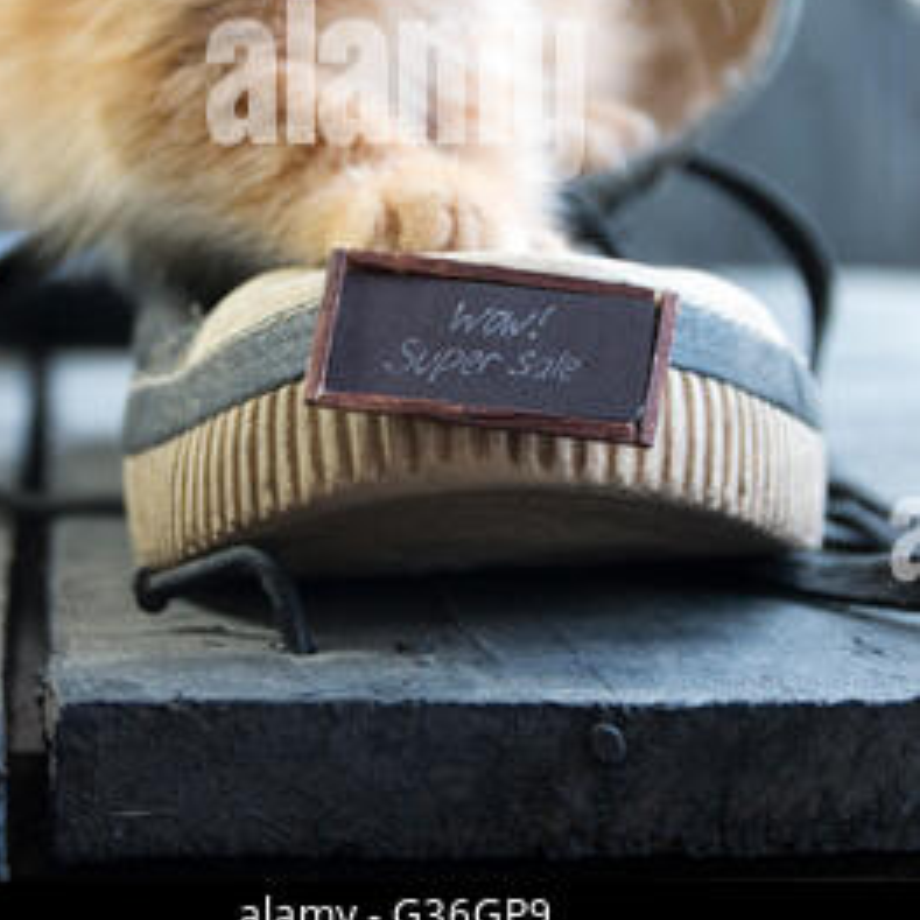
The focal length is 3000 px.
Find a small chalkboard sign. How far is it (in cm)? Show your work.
Position in the image: (491, 348)
Opposite edges: (320, 327), (666, 365)
Apparent size = sqrt((666 - 320)^2 + (365 - 327)^2) = 348 px
True size: about 5.0 cm
Distance from the camera = focal length * true size / apparent size = 3000 * 5.0 / 348 = 43.1 cm
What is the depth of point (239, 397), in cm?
45.0
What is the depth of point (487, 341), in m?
0.43
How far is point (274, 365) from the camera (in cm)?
44.4
